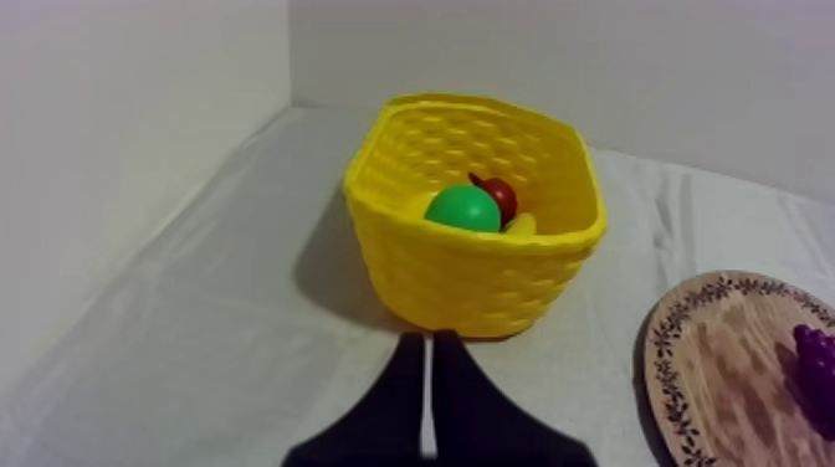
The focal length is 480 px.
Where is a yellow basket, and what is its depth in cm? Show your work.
Position in the image: (465, 281)
Edges: (346, 179), (589, 254)
Size in the image = √((589 − 346)² + (254 − 179)²) = 254 px
Actual size ≈ 18.2 cm
Depth = focal length × actual size ÷ size in the image = 480 × 18.2 ÷ 254 = 34.4 cm
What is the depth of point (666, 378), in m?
0.34
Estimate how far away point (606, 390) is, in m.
0.34
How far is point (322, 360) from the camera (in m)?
0.35
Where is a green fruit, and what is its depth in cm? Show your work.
Position in the image: (462, 206)
Edges: (433, 200), (500, 213)
Size in the image = √((500 − 433)² + (213 − 200)²) = 68 px
Actual size ≈ 6.2 cm
Depth = focal length × actual size ÷ size in the image = 480 × 6.2 ÷ 68 = 43.8 cm
